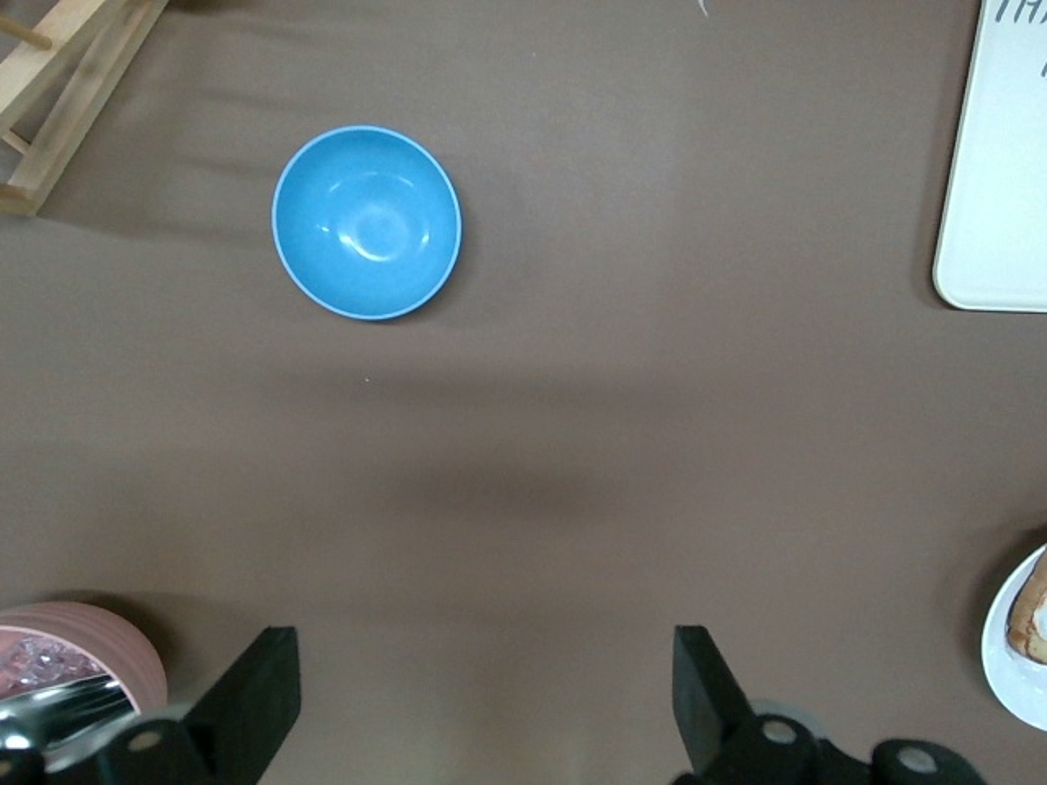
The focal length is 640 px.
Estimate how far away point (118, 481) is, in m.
0.54
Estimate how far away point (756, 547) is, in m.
0.58
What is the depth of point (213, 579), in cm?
56.7
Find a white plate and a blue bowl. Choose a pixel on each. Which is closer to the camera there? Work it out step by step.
White plate: at (1016, 677), depth ≈ 59.4 cm
Blue bowl: at (365, 205), depth ≈ 48.9 cm
Comparison: 48.9 < 59.4
Answer: blue bowl
